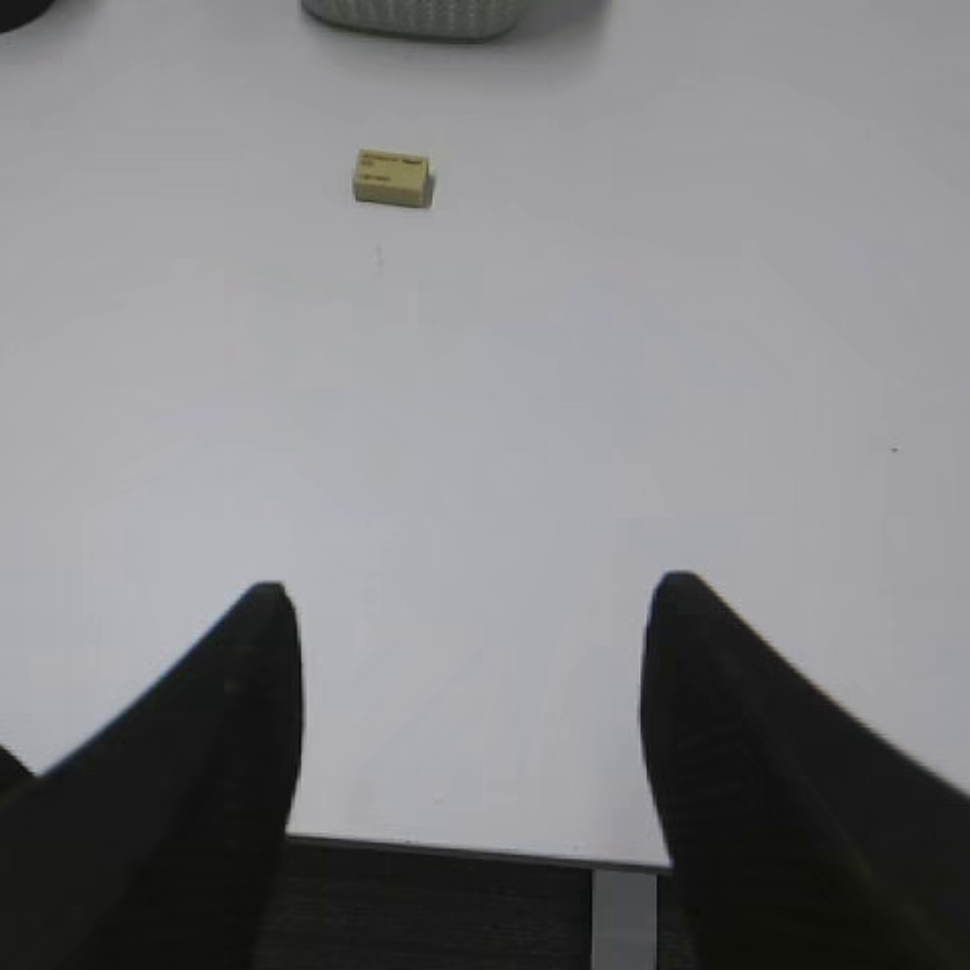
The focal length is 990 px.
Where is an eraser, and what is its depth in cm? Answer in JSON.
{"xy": [395, 180], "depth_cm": 43.4}
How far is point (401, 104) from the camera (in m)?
0.472
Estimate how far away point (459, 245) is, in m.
0.429
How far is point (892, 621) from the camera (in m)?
0.346
